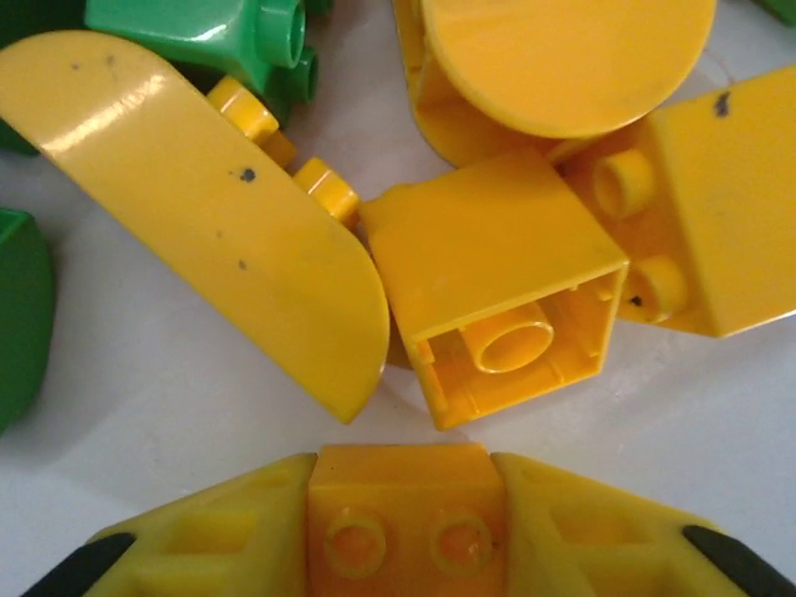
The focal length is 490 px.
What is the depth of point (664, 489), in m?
0.10
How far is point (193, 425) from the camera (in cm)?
9.4
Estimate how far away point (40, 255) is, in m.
0.09
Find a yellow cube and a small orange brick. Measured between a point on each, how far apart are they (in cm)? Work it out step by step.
Yellow cube: pixel (498, 292), depth ≈ 6.4 cm
Small orange brick: pixel (404, 504), depth ≈ 7.5 cm
Gap across the image ≈ 3.4 cm
Depth gap = 7.5 - 6.4 = 1.1 cm
Distance = √(gap across the image² + depth gap²) = √(3.4² + 1.1²) = 3.6 cm
